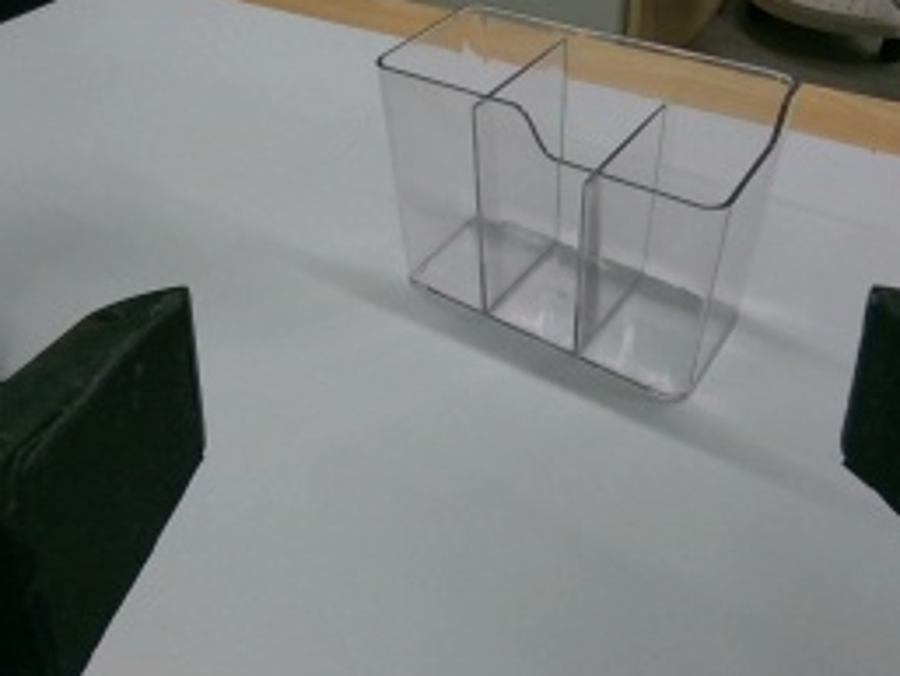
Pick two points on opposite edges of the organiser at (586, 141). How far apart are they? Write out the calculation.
Physical size: about 11.0 cm
Edge pixels: (522, 329), (595, 37)
Size in the image = sqrt((595 - 522)^2 + (329 - 37)^2) = 301 px
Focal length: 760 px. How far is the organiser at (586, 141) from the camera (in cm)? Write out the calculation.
Depth = focal length * physical size / size in the image = 760 * 11.0 / 301 = 27.8 cm
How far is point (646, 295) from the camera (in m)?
0.245
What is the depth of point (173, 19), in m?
0.571
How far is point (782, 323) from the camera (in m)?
0.293
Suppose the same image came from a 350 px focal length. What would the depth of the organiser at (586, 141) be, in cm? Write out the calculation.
Depth = focal length * physical size / size in the image = 350 * 11.0 / 301 = 12.8 cm
